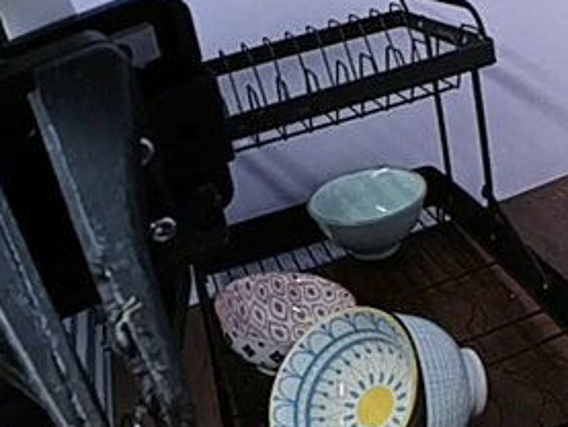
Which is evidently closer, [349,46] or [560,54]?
[349,46]

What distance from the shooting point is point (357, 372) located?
0.506 metres

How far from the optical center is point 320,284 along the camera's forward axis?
1.966 feet

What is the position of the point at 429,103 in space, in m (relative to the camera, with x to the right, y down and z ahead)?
(0.163, -0.118, 0.760)

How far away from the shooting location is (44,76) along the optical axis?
13.4cm

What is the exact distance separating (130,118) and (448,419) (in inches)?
13.62

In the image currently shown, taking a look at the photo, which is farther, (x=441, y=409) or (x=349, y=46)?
(x=349, y=46)

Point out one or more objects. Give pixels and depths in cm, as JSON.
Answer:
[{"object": "black dish rack", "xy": [554, 378], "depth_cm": 50.2}]

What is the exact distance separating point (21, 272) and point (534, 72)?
0.771 metres

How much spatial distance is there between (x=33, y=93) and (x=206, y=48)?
55.5 centimetres

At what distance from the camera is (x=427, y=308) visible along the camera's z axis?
0.618 metres

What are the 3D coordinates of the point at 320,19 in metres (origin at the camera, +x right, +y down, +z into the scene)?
(0.040, -0.194, 0.688)

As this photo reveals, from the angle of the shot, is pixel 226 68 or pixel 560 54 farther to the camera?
pixel 560 54

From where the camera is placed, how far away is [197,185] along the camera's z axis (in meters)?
0.177

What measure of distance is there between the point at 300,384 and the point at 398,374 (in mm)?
72

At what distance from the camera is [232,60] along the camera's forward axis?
2.157ft

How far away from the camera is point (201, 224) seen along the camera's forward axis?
0.585 ft

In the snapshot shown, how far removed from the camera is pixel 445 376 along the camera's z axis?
419 mm
